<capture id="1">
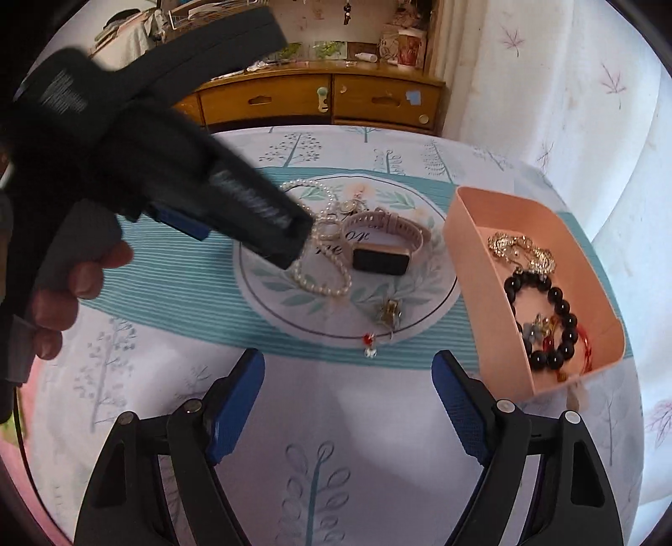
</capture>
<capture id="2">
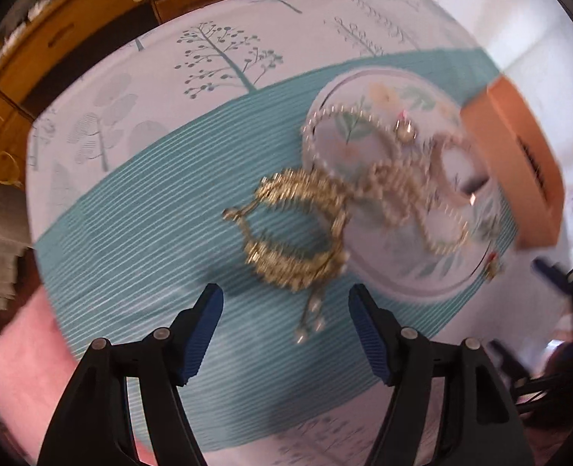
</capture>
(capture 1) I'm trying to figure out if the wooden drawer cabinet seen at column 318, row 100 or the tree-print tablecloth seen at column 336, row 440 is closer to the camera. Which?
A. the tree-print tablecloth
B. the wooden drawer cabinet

A

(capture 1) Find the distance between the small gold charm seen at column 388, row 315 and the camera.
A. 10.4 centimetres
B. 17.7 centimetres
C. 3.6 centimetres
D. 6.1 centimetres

B

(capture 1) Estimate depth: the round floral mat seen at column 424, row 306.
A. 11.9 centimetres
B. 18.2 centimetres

B

